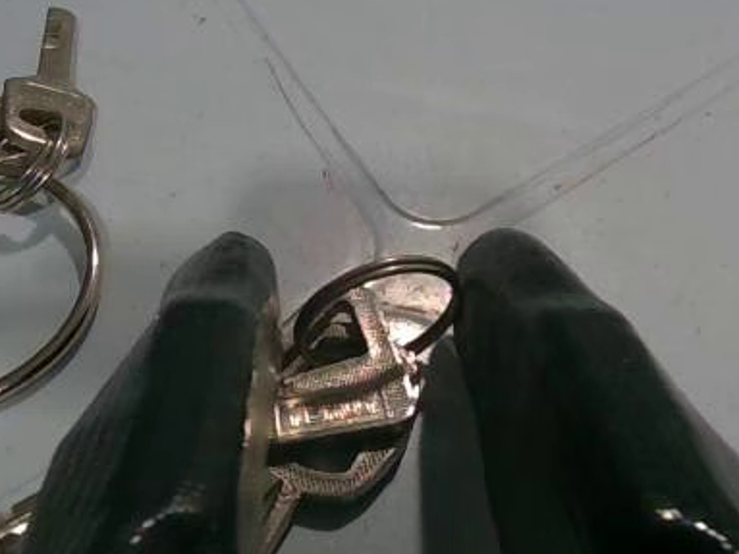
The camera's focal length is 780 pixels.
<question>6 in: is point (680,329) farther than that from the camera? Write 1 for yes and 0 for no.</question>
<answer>0</answer>
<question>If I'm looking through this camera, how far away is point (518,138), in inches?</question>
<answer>About 5.4 in.</answer>
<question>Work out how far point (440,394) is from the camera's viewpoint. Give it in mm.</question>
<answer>113 mm, roughly.</answer>
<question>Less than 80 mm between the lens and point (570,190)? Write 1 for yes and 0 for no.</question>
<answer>0</answer>
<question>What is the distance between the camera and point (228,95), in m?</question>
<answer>The depth is 0.136 m.</answer>
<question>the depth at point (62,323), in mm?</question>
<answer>Point (62,323) sits about 105 mm away.</answer>
